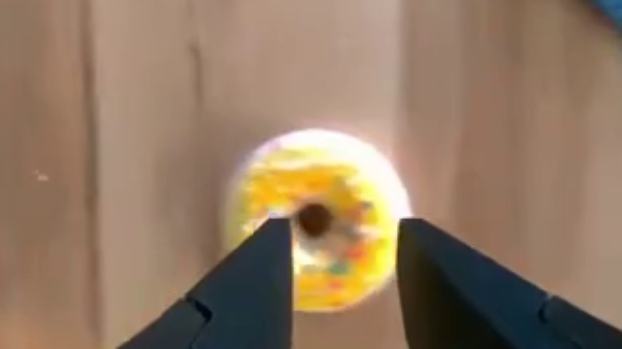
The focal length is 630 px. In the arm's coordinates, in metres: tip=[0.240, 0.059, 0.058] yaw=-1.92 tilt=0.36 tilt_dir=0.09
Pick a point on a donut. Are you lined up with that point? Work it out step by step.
Donut: pixel (319, 204)
Going straight down, the gripper lands at: (372, 196)
Error right in the picture ≈ -0.015 m
Error up in the picture ≈ -0.003 m
Picture right, in the arm's axes = (cos(yaw), sin(yaw)) = (cos(-1.92), sin(-1.92)) = (-0.342, -0.940)
Picture up, in the arm's axes = (-sin(yaw), cos(yaw)) = (0.940, -0.342)
Move = error right × picture right + error up × picture up = -0.015 × (-0.342, -0.940) + (-0.003) × (0.940, -0.342) = (0.002, 0.015) m
Target = tip + move = (0.240, 0.059) + (0.002, 0.015) = (0.242, 0.074) m
Distance to move = √(0.002² + 0.015²) = 0.015 m
Lined up (within 0.02 m)? 0.015 < 0.02, so yes
